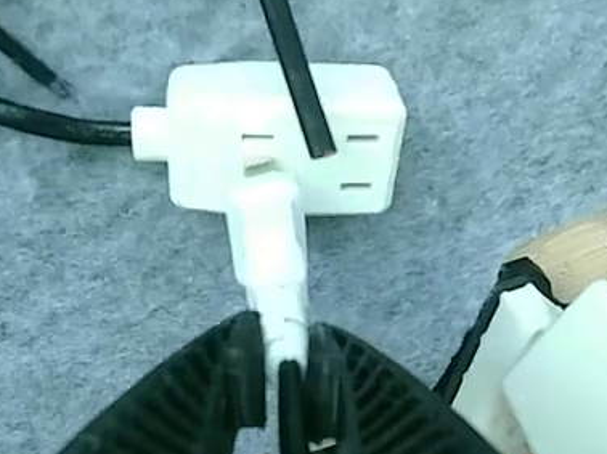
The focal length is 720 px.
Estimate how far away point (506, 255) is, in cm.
19.7
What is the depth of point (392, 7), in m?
0.156
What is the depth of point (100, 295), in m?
0.179
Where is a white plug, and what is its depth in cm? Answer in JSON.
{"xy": [228, 119], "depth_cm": 14.6}
